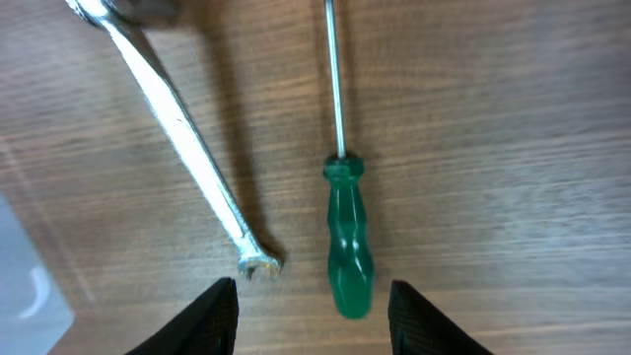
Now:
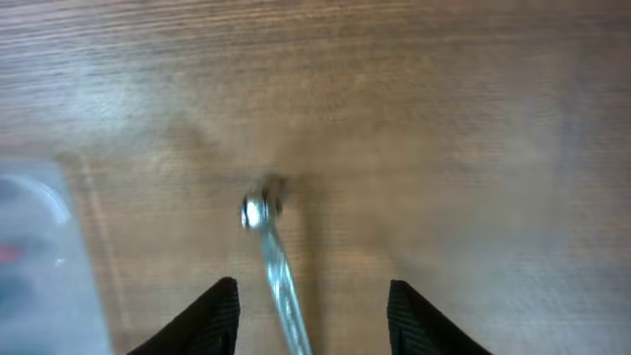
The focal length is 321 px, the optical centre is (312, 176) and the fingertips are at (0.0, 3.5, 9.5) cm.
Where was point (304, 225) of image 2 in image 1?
[211, 55]
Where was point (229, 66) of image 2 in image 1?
out of view
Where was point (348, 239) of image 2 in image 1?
[269, 65]
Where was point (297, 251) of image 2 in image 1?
[207, 93]
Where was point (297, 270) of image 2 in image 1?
[211, 118]
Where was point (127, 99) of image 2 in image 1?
out of view
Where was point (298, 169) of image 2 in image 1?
out of view
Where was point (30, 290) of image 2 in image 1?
out of view
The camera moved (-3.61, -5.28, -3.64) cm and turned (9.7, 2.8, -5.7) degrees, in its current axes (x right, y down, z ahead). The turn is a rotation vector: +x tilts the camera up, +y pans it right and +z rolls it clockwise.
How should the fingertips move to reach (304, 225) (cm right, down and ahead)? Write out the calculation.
In image 1: (211, 55)
Lens distortion: small
Corrected for the turn = (211, 55) rotated by (-9.7, -2.8, 5.7) degrees = (209, 103)
Shift in y = 103 - 225 = -122 px
Pixels from centre = 103 - 176 = -73 px
Depth = (focal length * move down - pixels from centre * move ahead) / shift = (321 * (-5.28) - (-73) * (-3.64)) / (-122) = (-1694.88 - 265.72) / (-122) = -1960.6 / (-122) = 16.1 cm
Right of the camera = (x - centre x) * depth / focal length = (304 - 312) * 16.1 / 321 = -0.4 cm
Down from the camera = (y - centre y) * depth / focal length = (225 - 176) * 16.1 / 321 = 2.5 cm
Offset = (right, down, depth) - fingertips = (-0.4, 2.5, 16.1) - (0.0, 3.5, 9.5) = (-0.4, -1.0, 6.6) cm
If I closed now, would that point be between the fingertips? no
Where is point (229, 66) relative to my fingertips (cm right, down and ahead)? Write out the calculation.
In image 1: out of view, so can't triangulate
Depth ~ 14.5 cm
Right of the camera = (x - centre x) * depth / focal length = (229 - 312) * 14.5 / 321 = -3.7 cm
Down from the camera = (y - centre y) * depth / focal length = (66 - 176) * 14.5 / 321 = -5.0 cm
Offset = (right, down, depth) - fingertips = (-3.7, -5.0, 14.5) - (0.0, 3.5, 9.5) = (-3.7, -8.5, 5.0) cm
If I closed now, would that point be between the fingertips? no
